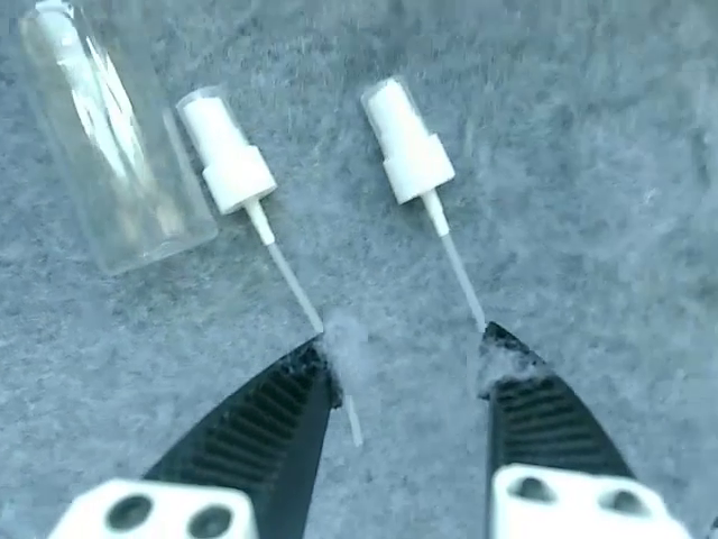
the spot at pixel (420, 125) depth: 18.3 cm.
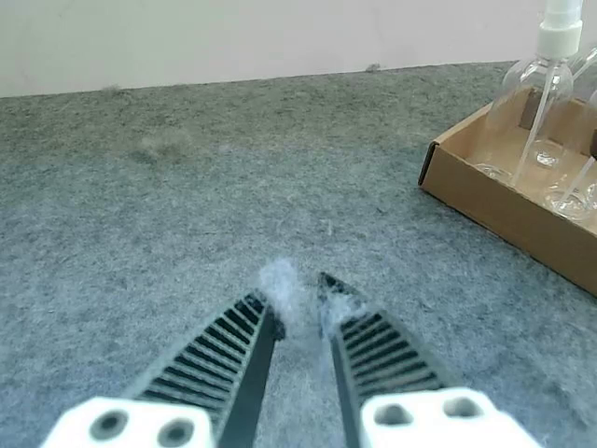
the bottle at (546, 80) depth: 26.3 cm.
